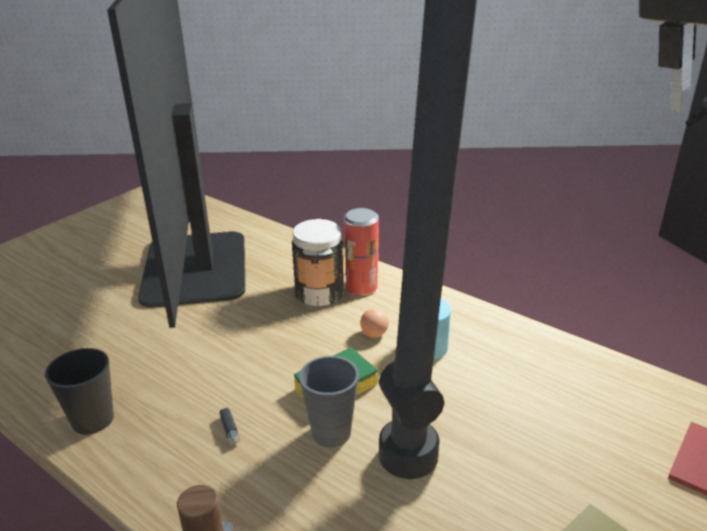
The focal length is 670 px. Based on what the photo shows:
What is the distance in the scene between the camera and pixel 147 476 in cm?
77.2

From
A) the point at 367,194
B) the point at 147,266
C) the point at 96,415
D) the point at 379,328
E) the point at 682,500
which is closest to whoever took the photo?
the point at 682,500

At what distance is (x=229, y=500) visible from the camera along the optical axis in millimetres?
741

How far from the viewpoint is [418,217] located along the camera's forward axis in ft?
2.004

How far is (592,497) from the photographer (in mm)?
738

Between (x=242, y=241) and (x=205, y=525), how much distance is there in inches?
25.73

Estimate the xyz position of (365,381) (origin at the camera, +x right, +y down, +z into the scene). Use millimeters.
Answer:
(15, 150, 878)

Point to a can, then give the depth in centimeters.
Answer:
(361, 251), 103.2 centimeters

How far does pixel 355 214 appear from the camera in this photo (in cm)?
103.2

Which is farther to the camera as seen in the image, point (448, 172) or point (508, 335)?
point (508, 335)

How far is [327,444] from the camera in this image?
803mm

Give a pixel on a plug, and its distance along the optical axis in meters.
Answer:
[229,426], 0.819 meters

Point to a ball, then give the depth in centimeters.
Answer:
[374,323], 96.1 centimeters

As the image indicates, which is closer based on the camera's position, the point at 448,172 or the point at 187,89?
the point at 448,172

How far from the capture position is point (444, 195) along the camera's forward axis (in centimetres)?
59.8

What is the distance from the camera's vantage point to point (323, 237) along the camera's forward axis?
1.005 m

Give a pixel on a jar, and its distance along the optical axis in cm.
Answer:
(318,263), 100.8 cm

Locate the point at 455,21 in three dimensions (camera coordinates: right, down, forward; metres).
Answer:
(0.079, -0.189, 0.522)

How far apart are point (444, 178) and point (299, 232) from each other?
18.13 inches

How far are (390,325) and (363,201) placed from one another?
187.2cm

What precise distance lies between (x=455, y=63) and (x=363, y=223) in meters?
0.485
